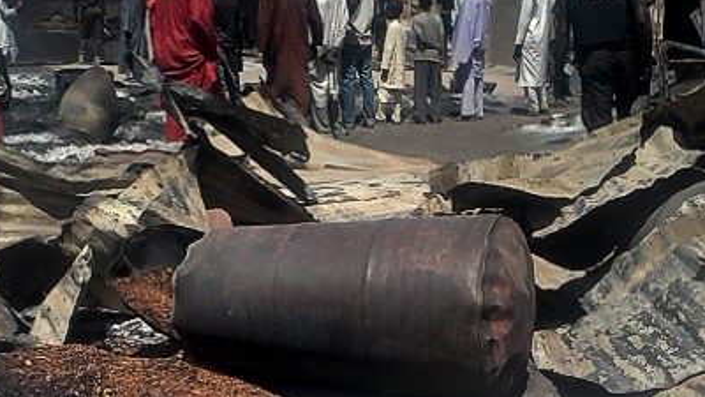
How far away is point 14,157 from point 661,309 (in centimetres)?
294

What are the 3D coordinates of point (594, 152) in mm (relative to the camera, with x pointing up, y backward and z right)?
(203, -4622, 1073)

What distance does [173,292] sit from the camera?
428 cm

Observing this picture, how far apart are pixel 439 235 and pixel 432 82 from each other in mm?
8194

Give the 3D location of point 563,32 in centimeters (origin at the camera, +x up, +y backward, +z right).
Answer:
(170, -1078, 216)

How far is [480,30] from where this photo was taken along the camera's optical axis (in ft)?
37.8

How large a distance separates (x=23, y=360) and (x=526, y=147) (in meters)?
6.75

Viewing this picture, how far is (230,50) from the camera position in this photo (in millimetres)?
8593

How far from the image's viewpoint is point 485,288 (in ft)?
11.6

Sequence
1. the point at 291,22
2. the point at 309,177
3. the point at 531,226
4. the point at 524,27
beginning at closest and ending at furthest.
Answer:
the point at 531,226, the point at 309,177, the point at 291,22, the point at 524,27

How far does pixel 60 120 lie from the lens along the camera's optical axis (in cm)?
1049

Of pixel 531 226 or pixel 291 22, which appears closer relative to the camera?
pixel 531 226

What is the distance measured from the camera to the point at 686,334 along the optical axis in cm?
378

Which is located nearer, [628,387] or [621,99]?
[628,387]

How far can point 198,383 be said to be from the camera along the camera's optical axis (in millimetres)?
3953

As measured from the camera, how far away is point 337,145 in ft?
23.9

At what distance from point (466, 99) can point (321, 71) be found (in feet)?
9.04

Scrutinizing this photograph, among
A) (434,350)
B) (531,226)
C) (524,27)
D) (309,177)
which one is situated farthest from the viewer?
(524,27)

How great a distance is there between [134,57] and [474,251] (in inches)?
339

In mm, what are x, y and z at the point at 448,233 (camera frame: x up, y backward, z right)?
(-125, -3701, 341)

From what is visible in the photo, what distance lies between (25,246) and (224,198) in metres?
0.92

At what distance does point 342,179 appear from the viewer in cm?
647
